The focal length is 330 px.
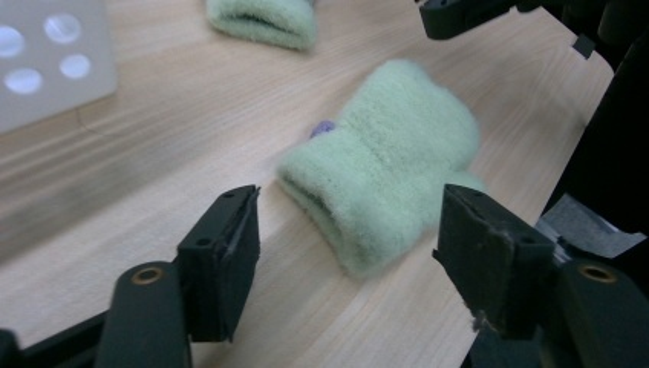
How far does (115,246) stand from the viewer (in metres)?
0.110

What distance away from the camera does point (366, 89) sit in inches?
6.24

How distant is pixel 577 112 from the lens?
278 millimetres

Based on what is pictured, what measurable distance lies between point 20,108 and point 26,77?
1.3 cm

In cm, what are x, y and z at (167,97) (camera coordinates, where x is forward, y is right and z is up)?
(14.5, -6.9, 3.8)

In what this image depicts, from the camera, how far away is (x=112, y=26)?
0.153m

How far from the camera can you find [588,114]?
283mm

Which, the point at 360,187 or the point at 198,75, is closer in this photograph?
the point at 360,187

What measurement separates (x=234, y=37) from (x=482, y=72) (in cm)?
18.6

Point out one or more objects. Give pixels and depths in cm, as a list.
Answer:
- basket (46, 69): 10.5 cm

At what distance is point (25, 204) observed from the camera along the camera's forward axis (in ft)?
0.349

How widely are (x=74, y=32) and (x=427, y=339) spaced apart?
165mm

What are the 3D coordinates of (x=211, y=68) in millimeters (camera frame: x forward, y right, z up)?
(162, -55, 57)

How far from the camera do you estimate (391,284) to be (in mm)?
140

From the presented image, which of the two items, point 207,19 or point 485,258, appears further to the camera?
point 207,19

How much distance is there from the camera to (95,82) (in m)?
0.122

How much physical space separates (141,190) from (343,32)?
159 millimetres

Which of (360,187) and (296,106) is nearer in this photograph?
(360,187)
